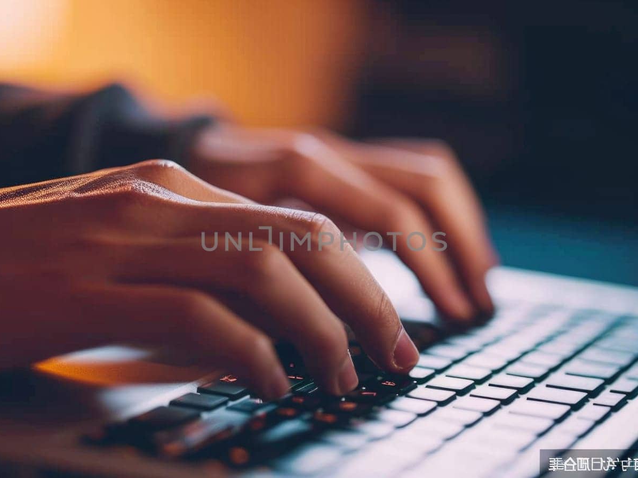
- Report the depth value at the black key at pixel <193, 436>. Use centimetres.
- I'd estimate 35.2 cm.
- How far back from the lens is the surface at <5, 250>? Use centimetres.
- 40.9 cm from the camera.
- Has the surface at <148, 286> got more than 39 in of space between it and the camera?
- no
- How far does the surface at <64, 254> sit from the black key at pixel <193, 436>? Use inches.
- Approximately 3.8 in.
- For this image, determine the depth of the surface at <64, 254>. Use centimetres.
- It's roughly 40.7 cm from the lens.
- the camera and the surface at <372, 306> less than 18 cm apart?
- no
